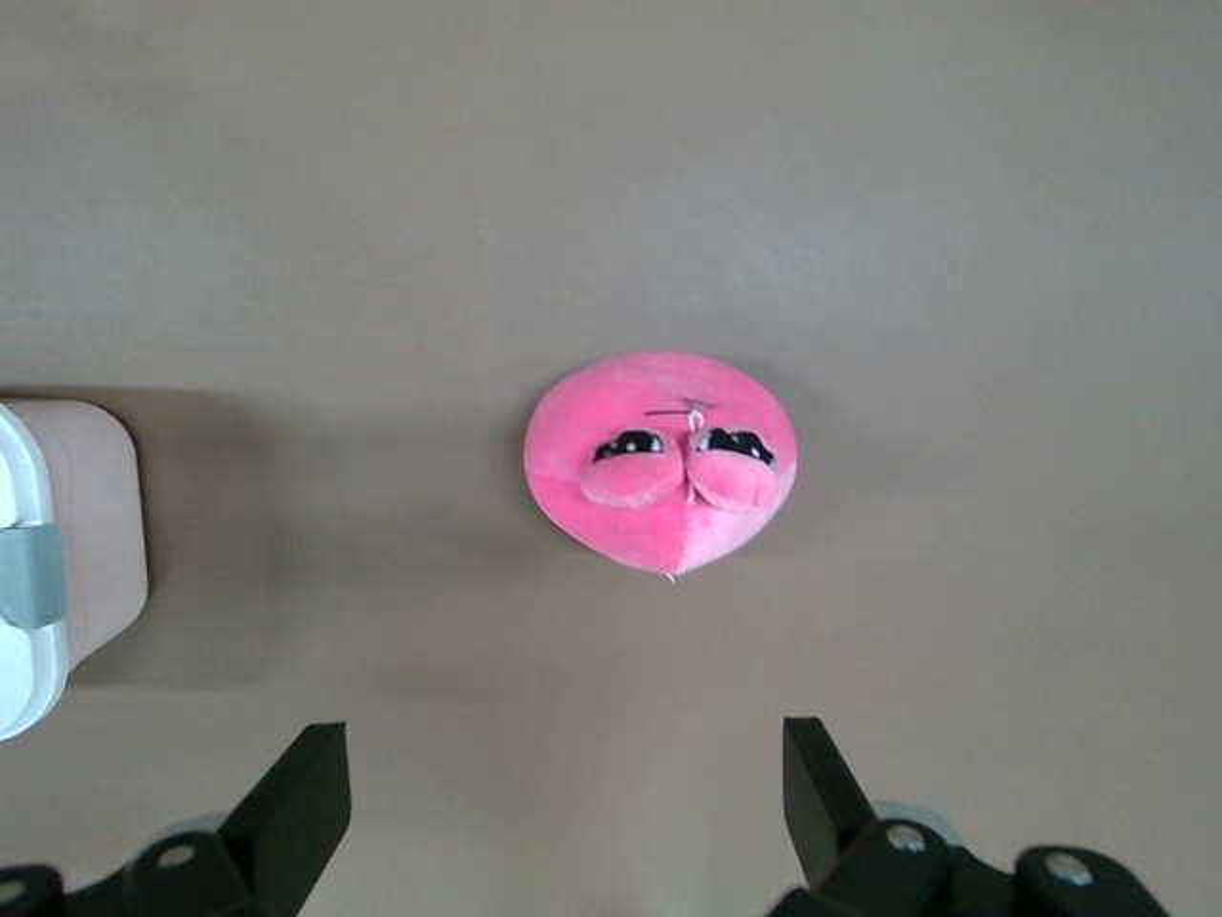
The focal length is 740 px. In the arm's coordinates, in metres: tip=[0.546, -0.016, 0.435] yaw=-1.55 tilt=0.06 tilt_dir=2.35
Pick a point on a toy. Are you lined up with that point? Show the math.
Toy: pixel (659, 453)
Going straight down, the gripper lands at: (611, 498)
Error right in the picture ≈ 0.026 m
Error up in the picture ≈ 0.023 m
Picture right, in the arm's axes = (cos(yaw), sin(yaw)) = (cos(-1.55), sin(-1.55)) = (0.021, -1.000)
Picture up, in the arm's axes = (-sin(yaw), cos(yaw)) = (1.000, 0.021)
Move = error right * picture right + error up * picture up = 0.026 * (0.021, -1.000) + 0.023 * (1.000, 0.021) = (0.024, -0.026) m
New position = tip + move = (0.546, -0.016) + (0.024, -0.026) = (0.570, -0.042) m
Length of the move = sqrt(0.024^2 + (-0.026)^2) = 0.035 m
Lined up (within 0.02 m)? 0.035 >= 0.02, so no
